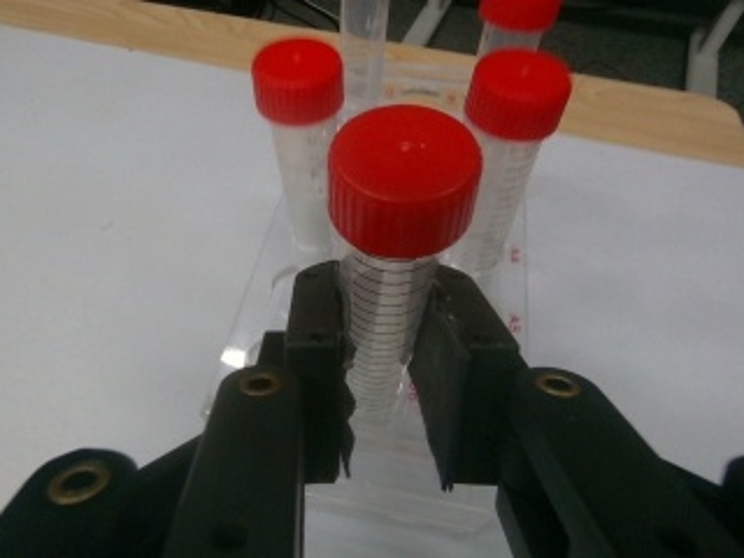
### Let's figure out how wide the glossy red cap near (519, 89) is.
I'd say 0.7 in.

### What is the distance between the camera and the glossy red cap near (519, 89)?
I'd say 4.1 in.

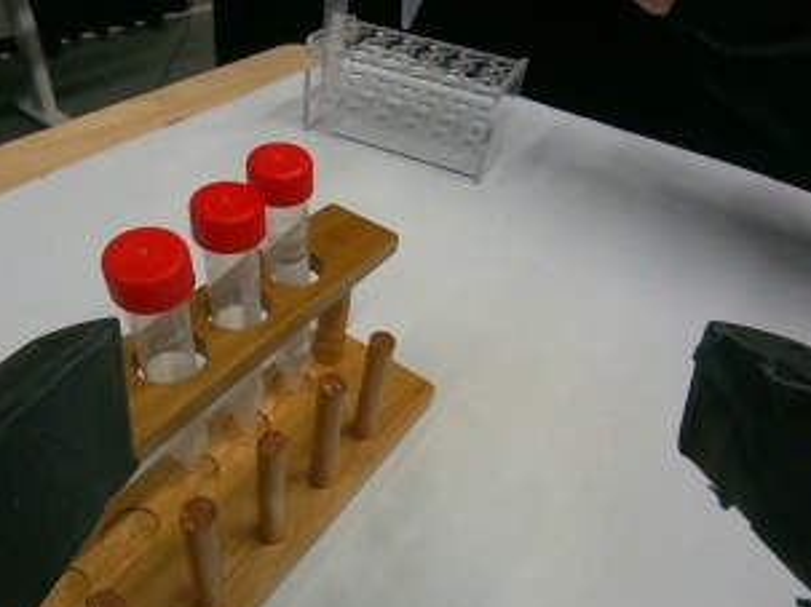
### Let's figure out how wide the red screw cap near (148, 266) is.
I'd say 0.7 in.

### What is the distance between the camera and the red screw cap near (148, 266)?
I'd say 5.4 in.

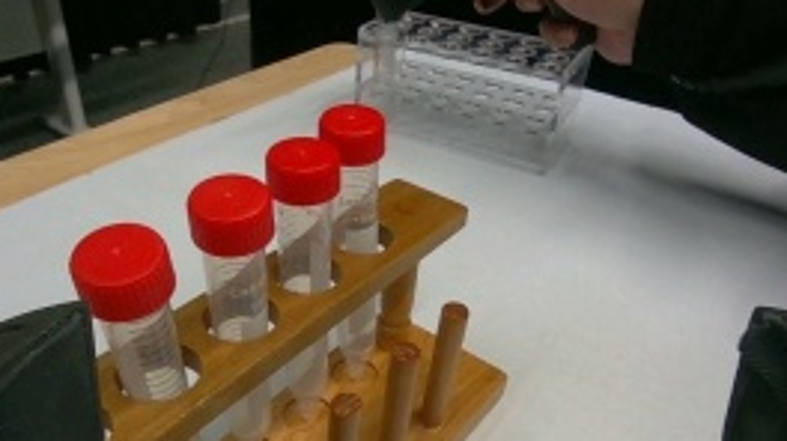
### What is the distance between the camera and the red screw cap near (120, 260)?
I'd say 5.5 in.

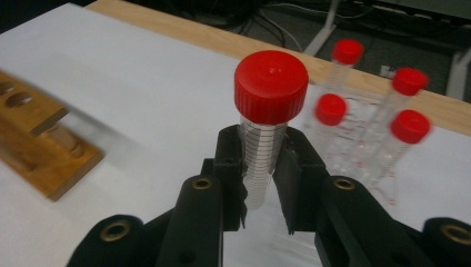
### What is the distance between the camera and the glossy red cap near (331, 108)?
I'd say 6.2 in.

